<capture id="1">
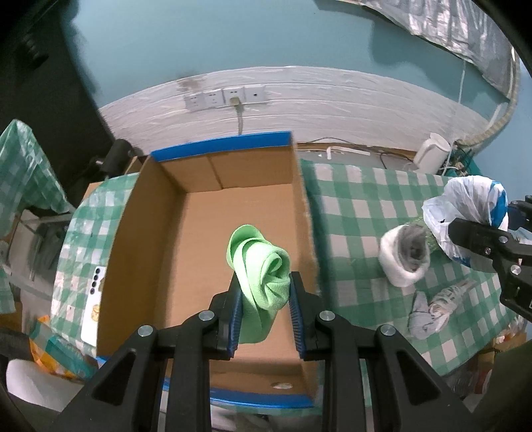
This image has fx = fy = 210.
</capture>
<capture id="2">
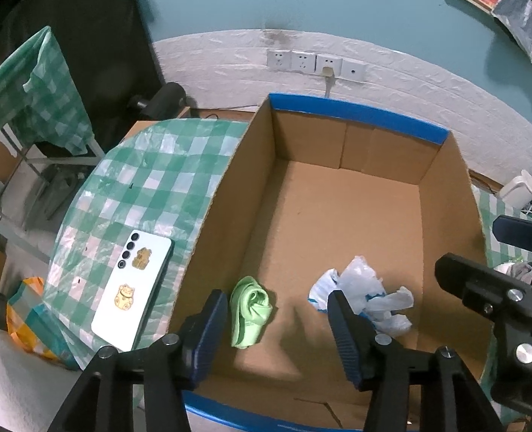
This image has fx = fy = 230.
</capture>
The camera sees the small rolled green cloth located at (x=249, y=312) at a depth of 8 inches.
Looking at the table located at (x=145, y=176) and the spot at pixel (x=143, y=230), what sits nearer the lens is the spot at pixel (x=143, y=230).
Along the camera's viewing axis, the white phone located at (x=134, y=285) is 10 inches out.
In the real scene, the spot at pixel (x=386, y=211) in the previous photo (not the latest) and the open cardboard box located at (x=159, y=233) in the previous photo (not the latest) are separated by 15 inches, point to point.
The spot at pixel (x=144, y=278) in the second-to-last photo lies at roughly 10 inches from the camera.
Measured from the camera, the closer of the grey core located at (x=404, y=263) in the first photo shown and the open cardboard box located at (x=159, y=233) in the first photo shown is the grey core.
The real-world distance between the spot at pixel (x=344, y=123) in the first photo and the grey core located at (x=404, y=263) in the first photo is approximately 30 inches.
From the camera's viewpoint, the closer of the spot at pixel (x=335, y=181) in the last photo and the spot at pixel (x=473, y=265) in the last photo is the spot at pixel (x=473, y=265) in the last photo.
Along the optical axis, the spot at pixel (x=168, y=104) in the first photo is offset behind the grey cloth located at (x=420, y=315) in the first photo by 20 inches.
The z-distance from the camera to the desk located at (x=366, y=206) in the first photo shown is 13 inches.
